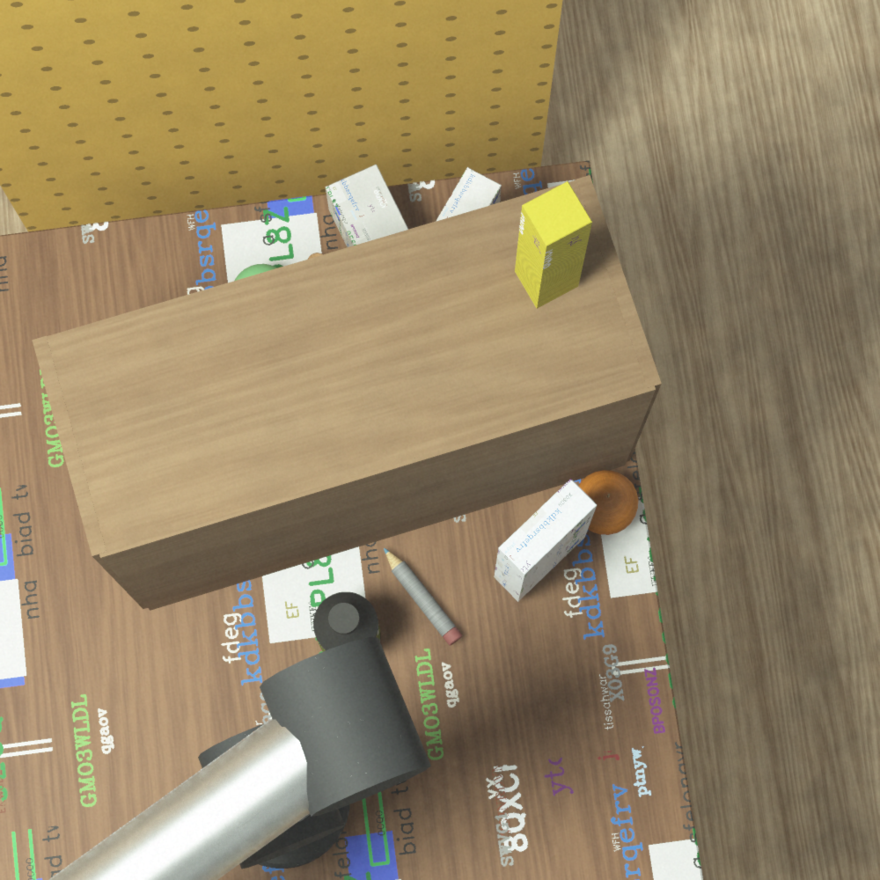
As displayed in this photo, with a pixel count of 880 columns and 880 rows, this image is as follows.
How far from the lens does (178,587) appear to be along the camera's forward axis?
2.125m

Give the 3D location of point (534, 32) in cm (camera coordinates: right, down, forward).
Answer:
(11.3, -48.8, 253.7)

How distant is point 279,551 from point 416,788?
285mm

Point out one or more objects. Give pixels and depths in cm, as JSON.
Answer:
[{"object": "box", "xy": [552, 244], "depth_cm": 175.3}, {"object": "bottle", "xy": [344, 619], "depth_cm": 206.3}]

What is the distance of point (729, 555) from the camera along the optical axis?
3.028 metres

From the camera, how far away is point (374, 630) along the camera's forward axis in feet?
6.886

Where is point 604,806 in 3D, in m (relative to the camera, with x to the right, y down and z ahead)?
(0.167, 0.373, 2.157)

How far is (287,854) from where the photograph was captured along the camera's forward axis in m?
2.112

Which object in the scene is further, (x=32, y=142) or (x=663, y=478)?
(x=663, y=478)

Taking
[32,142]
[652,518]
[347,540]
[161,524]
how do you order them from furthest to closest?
[652,518] > [32,142] > [347,540] > [161,524]

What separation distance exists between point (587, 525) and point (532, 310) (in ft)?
0.977

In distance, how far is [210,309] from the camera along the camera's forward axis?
1.930 metres

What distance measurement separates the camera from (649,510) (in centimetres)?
304.3

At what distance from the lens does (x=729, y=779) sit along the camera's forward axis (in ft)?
9.706

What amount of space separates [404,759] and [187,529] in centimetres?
33.6

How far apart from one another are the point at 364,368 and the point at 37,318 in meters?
0.511

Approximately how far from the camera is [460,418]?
1.907 m
